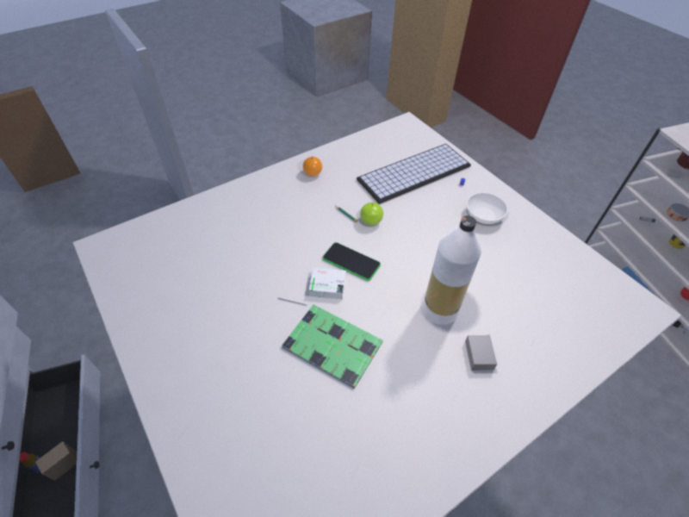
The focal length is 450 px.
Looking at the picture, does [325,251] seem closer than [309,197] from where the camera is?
Yes

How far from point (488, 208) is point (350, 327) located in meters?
0.587

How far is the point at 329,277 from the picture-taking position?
1128 mm

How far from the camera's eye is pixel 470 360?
3.293 feet

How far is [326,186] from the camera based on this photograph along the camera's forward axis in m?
1.388

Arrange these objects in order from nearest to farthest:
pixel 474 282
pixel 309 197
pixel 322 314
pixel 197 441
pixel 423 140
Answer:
pixel 197 441
pixel 322 314
pixel 474 282
pixel 309 197
pixel 423 140

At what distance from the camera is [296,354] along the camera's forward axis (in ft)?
3.338

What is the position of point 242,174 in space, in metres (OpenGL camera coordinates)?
(-0.645, 0.530, -2.824)

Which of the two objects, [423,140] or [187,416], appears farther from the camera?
[423,140]

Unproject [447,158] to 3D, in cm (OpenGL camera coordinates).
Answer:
(33.6, 32.4, -145.7)

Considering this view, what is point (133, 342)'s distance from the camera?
1.033 meters

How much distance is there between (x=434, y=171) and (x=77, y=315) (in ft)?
5.948

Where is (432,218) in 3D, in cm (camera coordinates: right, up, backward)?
(25.8, 11.7, -130.6)

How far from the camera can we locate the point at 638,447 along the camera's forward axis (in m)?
1.791

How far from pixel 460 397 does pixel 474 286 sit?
308mm

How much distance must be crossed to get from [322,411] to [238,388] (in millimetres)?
191

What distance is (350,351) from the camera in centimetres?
101.5

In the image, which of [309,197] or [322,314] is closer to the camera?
[322,314]

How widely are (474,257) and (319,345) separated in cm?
39.7

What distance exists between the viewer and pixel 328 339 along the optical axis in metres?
1.034

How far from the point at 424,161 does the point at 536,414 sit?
0.835 m

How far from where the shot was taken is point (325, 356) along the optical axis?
3.303ft

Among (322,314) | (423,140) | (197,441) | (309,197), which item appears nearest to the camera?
(197,441)
